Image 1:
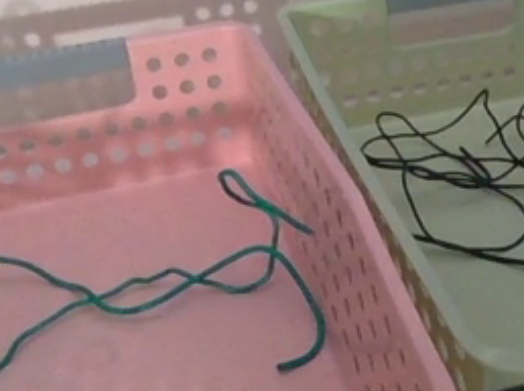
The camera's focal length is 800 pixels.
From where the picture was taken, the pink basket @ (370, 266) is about twenty-six centimetres away.
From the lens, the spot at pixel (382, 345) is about twenty-five centimetres away.
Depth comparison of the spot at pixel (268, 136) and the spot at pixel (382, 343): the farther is the spot at pixel (268, 136).
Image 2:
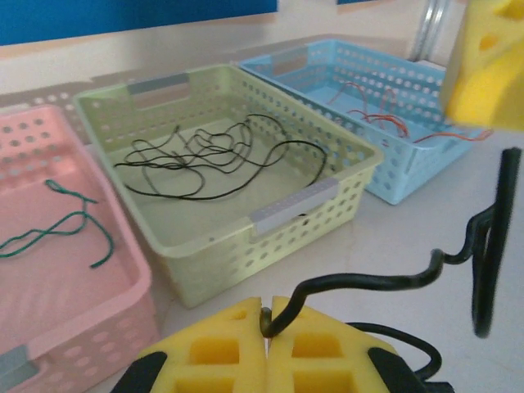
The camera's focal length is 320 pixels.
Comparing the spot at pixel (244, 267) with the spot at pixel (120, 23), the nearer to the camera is the spot at pixel (244, 267).
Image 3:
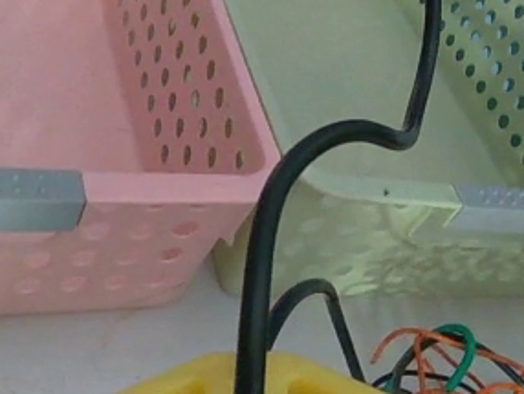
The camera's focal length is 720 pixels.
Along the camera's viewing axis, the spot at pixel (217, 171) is twenty-five centimetres out.
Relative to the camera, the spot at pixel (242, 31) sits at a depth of twenty-seven centimetres.
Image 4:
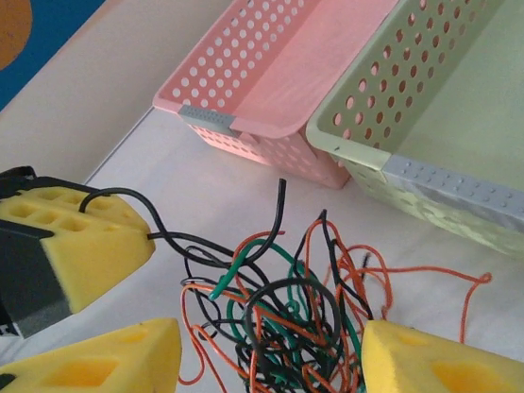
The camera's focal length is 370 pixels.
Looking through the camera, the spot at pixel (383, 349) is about eight centimetres away.
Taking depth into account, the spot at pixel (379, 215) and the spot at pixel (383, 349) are nineteen centimetres apart.
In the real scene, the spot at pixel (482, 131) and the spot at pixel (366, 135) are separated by eight centimetres, point to point.
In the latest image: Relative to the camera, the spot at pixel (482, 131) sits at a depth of twenty-five centimetres.
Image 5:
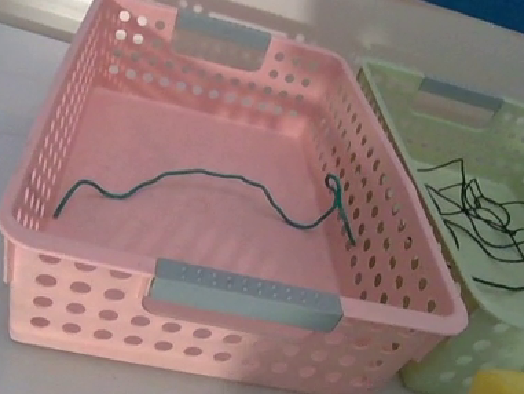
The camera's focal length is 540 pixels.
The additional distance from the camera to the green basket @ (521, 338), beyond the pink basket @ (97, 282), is five centimetres.
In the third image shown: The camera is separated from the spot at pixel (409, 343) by thirty-one centimetres.
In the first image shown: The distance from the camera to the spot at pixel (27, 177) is forty-four centimetres.
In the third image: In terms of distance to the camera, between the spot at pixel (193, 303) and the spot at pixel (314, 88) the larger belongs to the spot at pixel (314, 88).
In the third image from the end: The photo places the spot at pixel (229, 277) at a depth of twenty-eight centimetres.
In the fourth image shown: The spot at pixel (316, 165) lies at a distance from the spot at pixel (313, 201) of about four centimetres.
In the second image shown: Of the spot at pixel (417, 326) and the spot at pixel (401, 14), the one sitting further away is the spot at pixel (401, 14).
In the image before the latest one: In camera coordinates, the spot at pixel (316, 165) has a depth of twenty-seven centimetres.
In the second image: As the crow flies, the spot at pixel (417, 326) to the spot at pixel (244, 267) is fourteen centimetres.
